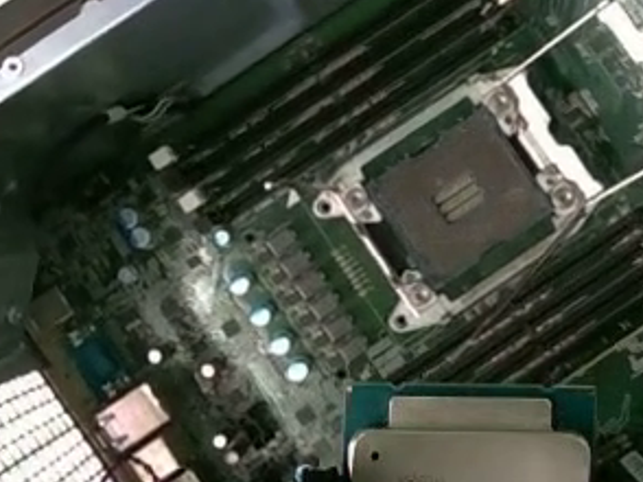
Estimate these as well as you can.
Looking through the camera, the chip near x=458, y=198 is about 35.1 cm away.
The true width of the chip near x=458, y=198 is 5.9 cm.
